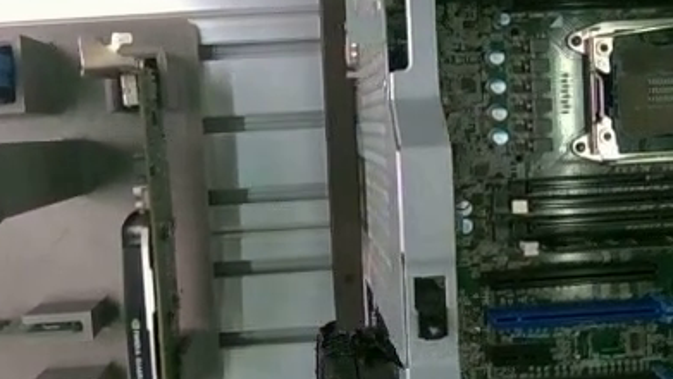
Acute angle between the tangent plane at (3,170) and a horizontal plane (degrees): 84 degrees
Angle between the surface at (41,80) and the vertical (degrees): 3 degrees
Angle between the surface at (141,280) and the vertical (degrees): 86 degrees
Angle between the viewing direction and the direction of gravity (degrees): 6 degrees
